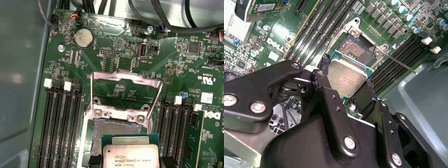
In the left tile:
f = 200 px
The spot at (x=201, y=159) lies at roughly 21.7 centimetres from the camera.
In this photo, of the spot at (x=86, y=32) and the spot at (x=7, y=56), the more distant one is the spot at (x=86, y=32).
Comparing how far the spot at (x=44, y=8) and the spot at (x=19, y=54) are from the camera, the farther is the spot at (x=44, y=8).
In camera coordinates, the spot at (x=7, y=84) has a depth of 16.1 centimetres.
From the viewpoint of this photo, the spot at (x=134, y=78) is 22.0 centimetres away.
The distance separating the spot at (x=134, y=78) and the spot at (x=7, y=56) is roughly 12.4 centimetres.
